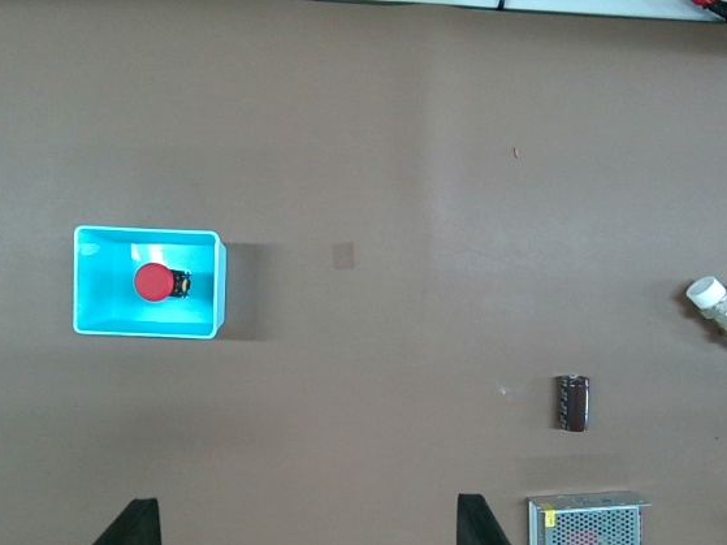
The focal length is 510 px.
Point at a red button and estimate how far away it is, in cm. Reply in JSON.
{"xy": [152, 280], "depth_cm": 49.4}
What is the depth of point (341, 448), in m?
0.593
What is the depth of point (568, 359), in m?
0.593
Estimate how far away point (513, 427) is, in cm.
59.7
